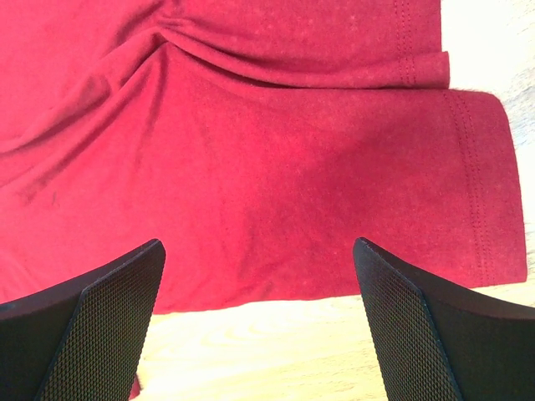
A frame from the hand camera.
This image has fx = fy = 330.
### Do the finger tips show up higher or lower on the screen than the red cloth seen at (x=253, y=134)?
lower

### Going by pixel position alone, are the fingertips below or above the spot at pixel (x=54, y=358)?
above

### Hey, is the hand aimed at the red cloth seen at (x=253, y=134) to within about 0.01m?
no

